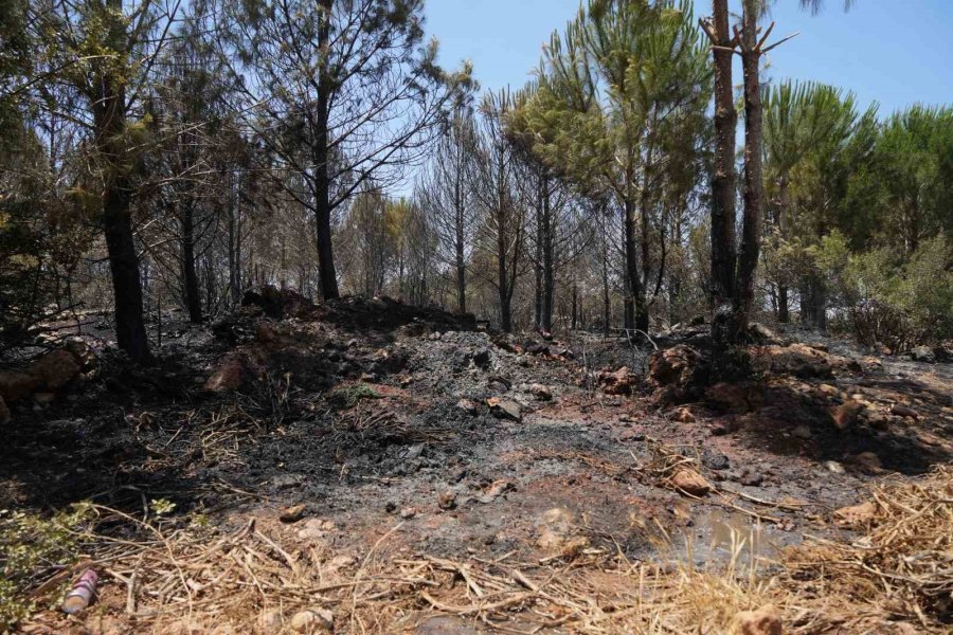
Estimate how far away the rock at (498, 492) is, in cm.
355.9
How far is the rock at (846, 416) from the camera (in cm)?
463.7
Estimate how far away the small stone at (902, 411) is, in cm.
500.8
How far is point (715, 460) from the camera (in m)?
4.102
